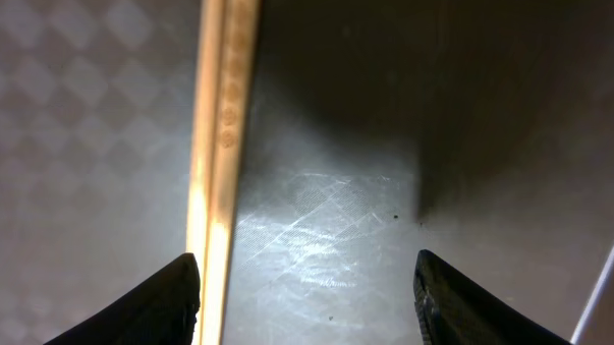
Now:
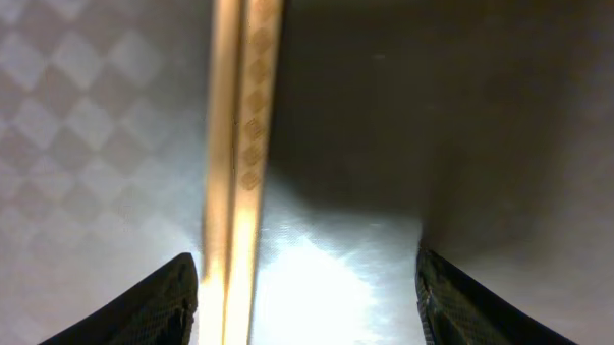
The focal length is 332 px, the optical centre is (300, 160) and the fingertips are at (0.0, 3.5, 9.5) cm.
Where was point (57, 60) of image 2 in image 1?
[55, 22]
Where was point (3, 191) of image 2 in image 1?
[4, 142]
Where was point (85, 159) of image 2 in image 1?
[80, 115]
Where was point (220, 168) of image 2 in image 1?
[204, 125]
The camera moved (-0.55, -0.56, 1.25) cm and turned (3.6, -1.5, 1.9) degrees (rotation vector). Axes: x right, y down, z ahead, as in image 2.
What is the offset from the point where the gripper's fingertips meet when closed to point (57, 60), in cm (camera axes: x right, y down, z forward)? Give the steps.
In image 1: (55, 22)
Lens distortion: small, but the parallax is too slight for a reliable depth
Depth ≈ 9.2 cm
Right of the camera = (x - centre x) · depth / focal length = (57 - 300) · 9.2 / 332 = -6.7 cm
Down from the camera = (y - centre y) · depth / focal length = (60 - 160) · 9.2 / 332 = -2.8 cm
From the fingertips = (right, down, depth) - fingertips = (-6.7, -2.8, 9.2) - (0.0, 3.5, 9.5) = (-6.7, -6.3, -0.3) cm
Would closing now pinch that exact spot? no
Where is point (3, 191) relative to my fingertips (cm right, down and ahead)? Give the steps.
In image 1: (4, 142)
Lens distortion: small
Corrected for the turn = (4, 142) rotated by (-3.6, 1.5, -1.9) degrees = (19, 172)
Shift in y = 172 - 191 = -19 px
Pixels from centre = 172 - 160 = 12 px
Depth = (focal length · move down - pixels from centre · move ahead) / shift = (332 · (-0.56) - 12 · 1.25) / (-19) = (-185.92 - 15) / (-19) = -200.92 / (-19) = 10.6 cm
Right of the camera = (x - centre x) · depth / focal length = (3 - 300) · 10.6 / 332 = -9.5 cm
Down from the camera = (y - centre y) · depth / focal length = (191 - 160) · 10.6 / 332 = 1.0 cm
From the fingertips = (right, down, depth) - fingertips = (-9.5, 1.0, 10.6) - (0.0, 3.5, 9.5) = (-9.5, -2.5, 1.1) cm
Would closing now pinch that exact spot? no
